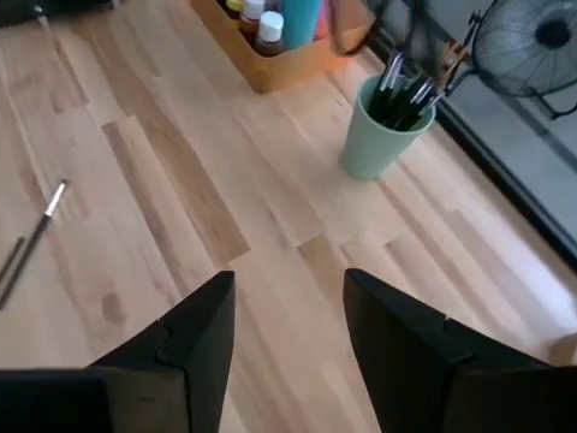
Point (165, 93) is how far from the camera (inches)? Approx. 19.7 in.
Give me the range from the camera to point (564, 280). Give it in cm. Approx. 47.2 cm.
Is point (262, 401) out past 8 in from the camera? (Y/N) Y.
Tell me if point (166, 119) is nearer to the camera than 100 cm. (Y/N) Y.
